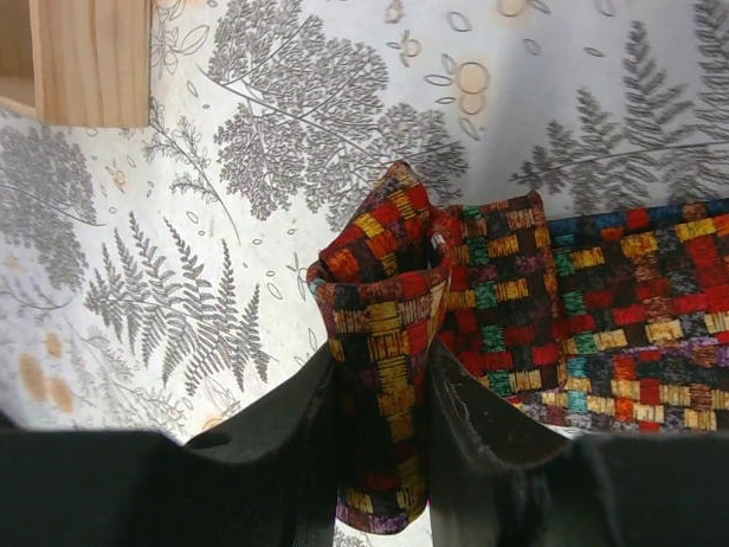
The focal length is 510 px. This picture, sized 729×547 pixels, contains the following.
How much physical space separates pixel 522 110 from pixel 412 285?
8.4 cm

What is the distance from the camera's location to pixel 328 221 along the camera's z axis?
0.685 ft

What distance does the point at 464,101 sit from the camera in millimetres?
167

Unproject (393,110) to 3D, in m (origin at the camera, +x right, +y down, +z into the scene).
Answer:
(0.010, -0.058, 0.182)

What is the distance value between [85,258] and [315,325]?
0.585ft

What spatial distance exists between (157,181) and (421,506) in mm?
212

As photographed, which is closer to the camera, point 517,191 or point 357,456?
point 357,456

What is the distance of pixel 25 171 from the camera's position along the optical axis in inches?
13.20

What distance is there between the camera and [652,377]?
0.142m

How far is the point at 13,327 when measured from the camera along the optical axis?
40.0cm

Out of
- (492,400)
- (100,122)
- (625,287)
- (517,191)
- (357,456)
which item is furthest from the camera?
(100,122)

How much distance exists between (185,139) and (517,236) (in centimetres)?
17.1

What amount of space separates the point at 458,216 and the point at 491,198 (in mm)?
26

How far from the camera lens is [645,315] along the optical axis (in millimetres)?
139

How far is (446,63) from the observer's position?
16.7 centimetres

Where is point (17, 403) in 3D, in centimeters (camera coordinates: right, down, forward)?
(-28.6, 10.7, 43.0)

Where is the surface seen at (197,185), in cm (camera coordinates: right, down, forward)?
(-7.9, -4.2, 24.8)

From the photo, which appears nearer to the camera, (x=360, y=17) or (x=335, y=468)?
(x=335, y=468)

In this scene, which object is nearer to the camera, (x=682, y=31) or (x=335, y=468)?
(x=335, y=468)

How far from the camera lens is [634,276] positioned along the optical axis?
0.459 ft

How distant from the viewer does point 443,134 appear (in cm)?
17.3

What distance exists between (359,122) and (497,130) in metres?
0.054

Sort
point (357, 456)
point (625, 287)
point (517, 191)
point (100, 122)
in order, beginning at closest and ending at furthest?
point (357, 456) → point (625, 287) → point (517, 191) → point (100, 122)
